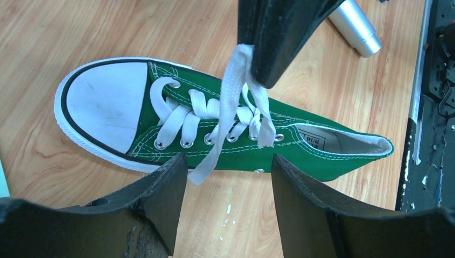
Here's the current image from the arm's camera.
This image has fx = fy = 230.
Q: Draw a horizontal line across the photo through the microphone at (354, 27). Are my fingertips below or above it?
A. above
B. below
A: B
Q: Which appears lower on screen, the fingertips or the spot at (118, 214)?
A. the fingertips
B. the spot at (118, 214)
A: B
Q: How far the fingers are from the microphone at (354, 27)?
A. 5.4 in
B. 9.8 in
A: B
